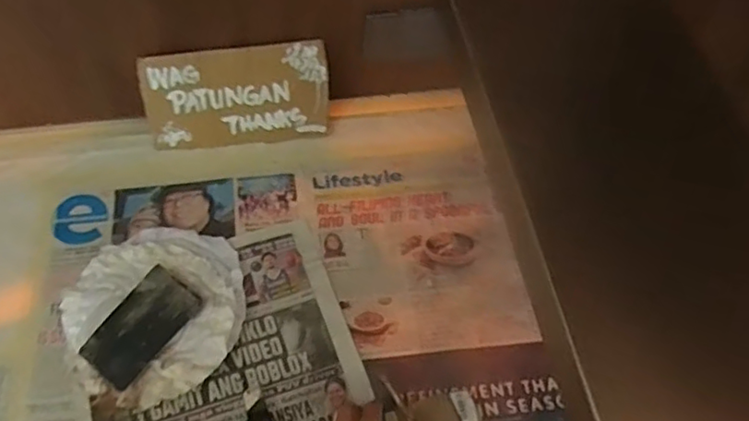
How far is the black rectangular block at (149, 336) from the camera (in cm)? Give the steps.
Edges: (184, 282), (97, 374)
Actual size ≈ 12.9 cm
Apparent size = √((184 − 97)² + (374 − 282)²) = 127 px
Focal length ≈ 620 px
Depth = focal length × actual size / apparent size = 620 × 12.9 / 127 = 63.0 cm
